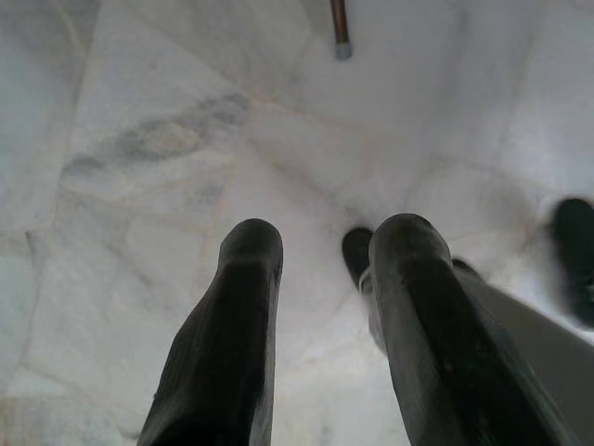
Would point [152, 248] be more than 80 cm from the camera in this shot? Return a boolean. -> False
Would point [408, 124] be more than 100 cm from the camera in this shot? Return a boolean. -> False
Would point [161, 224] be more than 40 cm from the camera in this shot? Return a boolean. -> True
Would point [555, 34] be more than 20 cm from the camera in this shot? Return a boolean. -> True
Would point [188, 98] be more than 100 cm from the camera in this shot? Return a boolean. -> False
